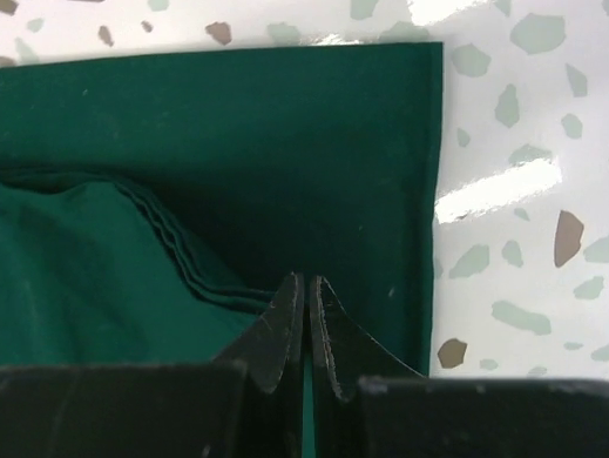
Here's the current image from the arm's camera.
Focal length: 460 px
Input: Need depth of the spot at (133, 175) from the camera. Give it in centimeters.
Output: 21.9 cm.
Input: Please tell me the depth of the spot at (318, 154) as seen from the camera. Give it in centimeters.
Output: 20.6 cm.
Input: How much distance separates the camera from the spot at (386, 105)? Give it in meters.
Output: 0.195 m.
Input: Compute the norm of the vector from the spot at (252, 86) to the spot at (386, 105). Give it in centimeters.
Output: 5.8 cm.
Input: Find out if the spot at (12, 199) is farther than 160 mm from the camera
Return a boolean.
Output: True
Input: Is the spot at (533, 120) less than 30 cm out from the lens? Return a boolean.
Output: True
